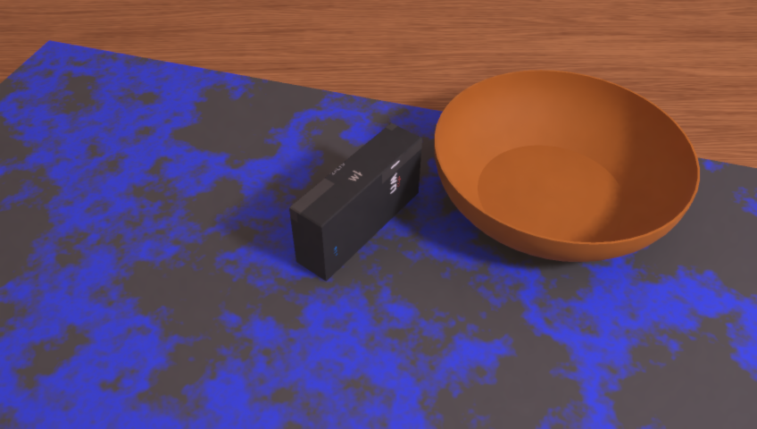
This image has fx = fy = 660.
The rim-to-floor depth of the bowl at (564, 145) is 4.4 centimetres.
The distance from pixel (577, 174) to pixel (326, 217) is 19.8 centimetres.
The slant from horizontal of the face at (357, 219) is 90°.
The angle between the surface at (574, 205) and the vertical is 90°.
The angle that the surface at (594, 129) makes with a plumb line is 49°.
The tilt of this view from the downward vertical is 43°.
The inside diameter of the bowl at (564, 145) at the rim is 16.4 centimetres.
